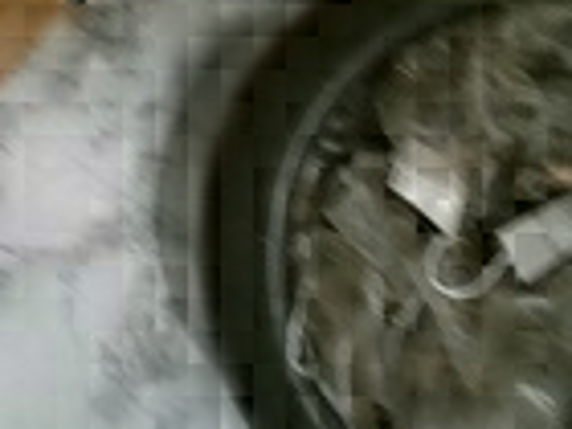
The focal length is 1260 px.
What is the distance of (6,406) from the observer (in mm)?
427

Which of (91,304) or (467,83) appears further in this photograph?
(91,304)

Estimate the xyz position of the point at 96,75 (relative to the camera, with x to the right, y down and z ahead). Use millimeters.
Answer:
(-64, -47, 423)

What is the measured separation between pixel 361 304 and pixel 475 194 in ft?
0.120

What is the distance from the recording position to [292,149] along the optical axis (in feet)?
0.960

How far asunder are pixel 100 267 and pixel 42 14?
8.9 centimetres

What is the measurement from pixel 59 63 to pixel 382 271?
0.567 feet

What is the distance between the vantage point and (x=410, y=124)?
0.294m

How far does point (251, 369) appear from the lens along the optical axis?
30.2 cm

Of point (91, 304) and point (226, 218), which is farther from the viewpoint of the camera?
point (91, 304)

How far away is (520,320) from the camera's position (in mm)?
284

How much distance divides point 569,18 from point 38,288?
204mm

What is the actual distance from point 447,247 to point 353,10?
0.060m

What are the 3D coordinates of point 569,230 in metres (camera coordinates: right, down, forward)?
(0.060, 0.004, 0.278)

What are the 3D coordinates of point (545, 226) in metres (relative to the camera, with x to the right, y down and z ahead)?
(0.056, 0.003, 0.282)

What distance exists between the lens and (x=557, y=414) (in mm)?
309

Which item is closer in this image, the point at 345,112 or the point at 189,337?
the point at 345,112

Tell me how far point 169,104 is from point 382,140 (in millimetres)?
151

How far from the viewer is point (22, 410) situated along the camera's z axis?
1.404ft

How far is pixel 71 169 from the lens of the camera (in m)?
0.425

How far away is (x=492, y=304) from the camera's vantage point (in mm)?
287
